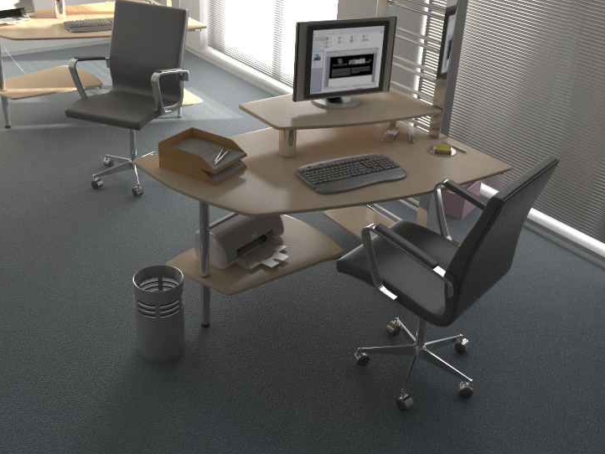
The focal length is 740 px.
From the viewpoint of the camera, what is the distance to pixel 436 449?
9.47 ft

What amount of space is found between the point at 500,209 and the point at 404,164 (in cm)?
99

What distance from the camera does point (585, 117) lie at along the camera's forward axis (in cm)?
404

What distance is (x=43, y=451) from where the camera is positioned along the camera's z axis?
2.79 metres

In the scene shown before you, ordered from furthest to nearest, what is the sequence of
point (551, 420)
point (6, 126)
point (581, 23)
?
point (6, 126), point (581, 23), point (551, 420)

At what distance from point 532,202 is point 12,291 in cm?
246

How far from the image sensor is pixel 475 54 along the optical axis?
4.53 m

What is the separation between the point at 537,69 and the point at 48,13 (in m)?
3.49

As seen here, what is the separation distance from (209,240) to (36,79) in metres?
2.96

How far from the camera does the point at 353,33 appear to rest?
3419 millimetres

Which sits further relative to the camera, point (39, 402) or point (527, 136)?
point (527, 136)

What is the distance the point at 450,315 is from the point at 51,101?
4.24 metres

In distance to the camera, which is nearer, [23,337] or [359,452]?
[359,452]

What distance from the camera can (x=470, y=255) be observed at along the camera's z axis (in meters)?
2.60

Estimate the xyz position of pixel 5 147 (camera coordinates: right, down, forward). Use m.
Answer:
(-2.02, -0.54, 5.08)

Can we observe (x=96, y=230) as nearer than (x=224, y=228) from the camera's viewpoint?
No

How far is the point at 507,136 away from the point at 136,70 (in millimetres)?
2332

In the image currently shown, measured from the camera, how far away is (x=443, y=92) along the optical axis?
141 inches

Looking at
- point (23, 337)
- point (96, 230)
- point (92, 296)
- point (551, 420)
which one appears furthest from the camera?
point (96, 230)

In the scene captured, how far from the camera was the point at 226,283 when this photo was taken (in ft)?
10.8

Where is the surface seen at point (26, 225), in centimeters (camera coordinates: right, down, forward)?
(-154, -1, 420)

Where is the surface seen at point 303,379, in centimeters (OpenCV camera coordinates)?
(1, 65, 320)

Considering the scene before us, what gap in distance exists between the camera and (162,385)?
10.2 feet
